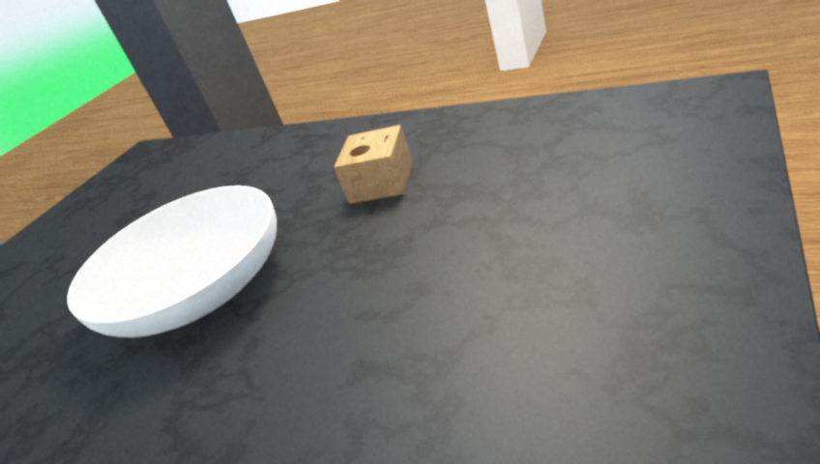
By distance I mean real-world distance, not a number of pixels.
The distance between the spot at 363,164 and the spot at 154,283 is 0.307 m.
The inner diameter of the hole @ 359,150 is 0.029 m.
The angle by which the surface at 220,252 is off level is 0°.
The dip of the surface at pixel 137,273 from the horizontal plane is 30°.
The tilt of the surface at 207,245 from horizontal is 21°.
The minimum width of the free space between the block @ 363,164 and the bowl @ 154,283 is 0.091 m.
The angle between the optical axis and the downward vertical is 57°.
